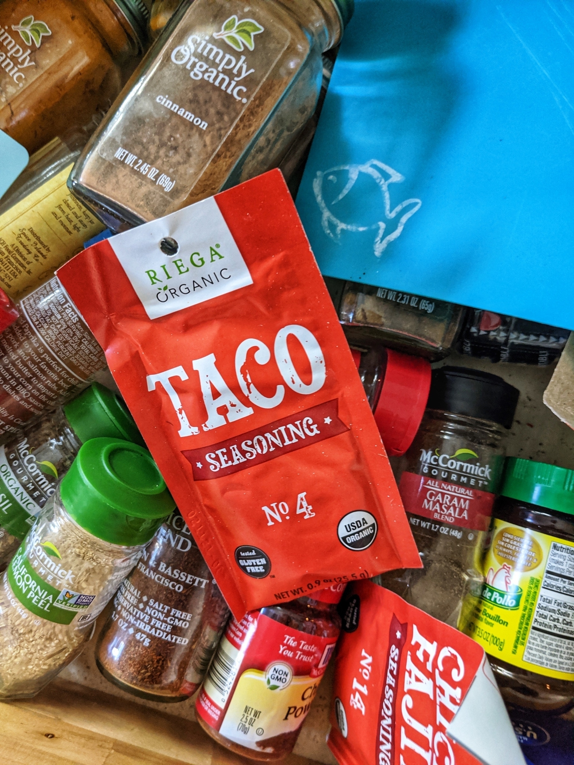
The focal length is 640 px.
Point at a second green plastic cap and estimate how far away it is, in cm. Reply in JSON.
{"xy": [116, 492], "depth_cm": 24.5}
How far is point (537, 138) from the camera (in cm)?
26.3
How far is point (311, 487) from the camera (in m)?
0.258
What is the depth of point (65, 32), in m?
0.258
